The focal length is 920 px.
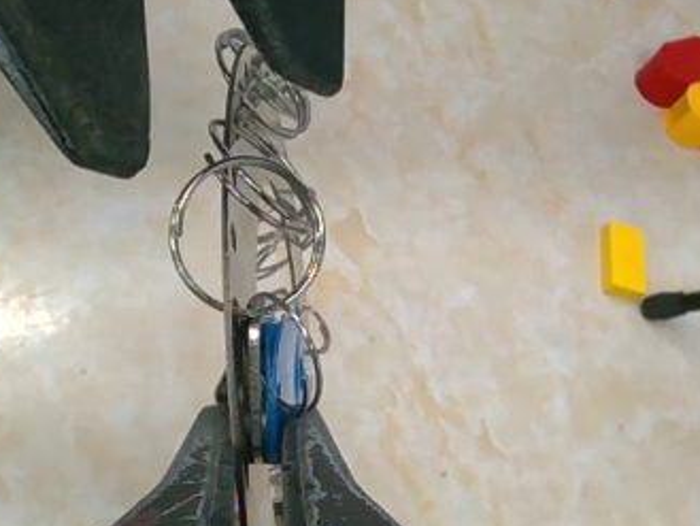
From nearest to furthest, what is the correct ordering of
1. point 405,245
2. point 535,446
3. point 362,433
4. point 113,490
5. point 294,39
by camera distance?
point 294,39 < point 113,490 < point 362,433 < point 535,446 < point 405,245

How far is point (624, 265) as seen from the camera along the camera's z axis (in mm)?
617

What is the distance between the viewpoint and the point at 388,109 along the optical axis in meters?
0.62

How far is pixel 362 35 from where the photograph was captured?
0.65 meters

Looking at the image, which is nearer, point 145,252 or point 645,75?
point 145,252

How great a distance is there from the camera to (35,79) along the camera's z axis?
0.12m

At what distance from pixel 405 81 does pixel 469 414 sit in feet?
0.79

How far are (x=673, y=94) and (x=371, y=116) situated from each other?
24.7 cm

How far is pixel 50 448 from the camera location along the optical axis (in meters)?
0.45

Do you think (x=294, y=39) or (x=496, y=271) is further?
(x=496, y=271)

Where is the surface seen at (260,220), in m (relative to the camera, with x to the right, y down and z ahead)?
(-0.015, -0.007, 0.154)

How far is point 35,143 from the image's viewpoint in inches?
20.67

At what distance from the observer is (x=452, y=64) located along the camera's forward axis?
2.185 feet

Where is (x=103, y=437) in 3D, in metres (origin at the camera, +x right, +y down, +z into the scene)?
(-0.126, 0.089, 0.457)

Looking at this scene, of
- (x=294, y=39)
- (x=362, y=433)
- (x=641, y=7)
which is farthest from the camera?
(x=641, y=7)

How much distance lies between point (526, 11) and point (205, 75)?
272 millimetres

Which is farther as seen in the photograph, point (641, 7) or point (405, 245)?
point (641, 7)

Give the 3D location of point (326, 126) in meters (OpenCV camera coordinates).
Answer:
(-0.016, -0.088, 0.601)

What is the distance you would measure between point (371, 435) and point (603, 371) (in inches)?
6.53

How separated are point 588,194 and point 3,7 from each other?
22.60 inches

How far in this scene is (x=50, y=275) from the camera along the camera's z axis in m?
0.49

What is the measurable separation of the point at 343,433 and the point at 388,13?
0.32 metres

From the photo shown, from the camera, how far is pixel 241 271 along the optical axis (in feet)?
0.48
